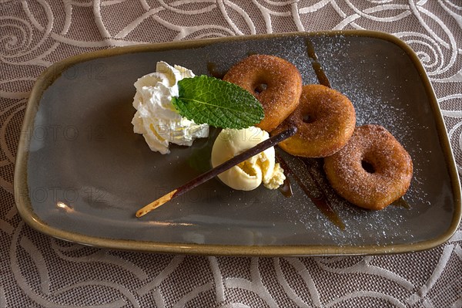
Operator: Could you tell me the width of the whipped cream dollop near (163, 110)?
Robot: 54 mm.
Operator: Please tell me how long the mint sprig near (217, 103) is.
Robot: 63 mm.
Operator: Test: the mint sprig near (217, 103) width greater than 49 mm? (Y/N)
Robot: N.
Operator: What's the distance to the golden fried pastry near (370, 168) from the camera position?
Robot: 478 mm.
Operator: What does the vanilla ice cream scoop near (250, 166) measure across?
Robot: 47 mm.
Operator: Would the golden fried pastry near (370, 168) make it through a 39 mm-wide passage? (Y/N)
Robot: N.
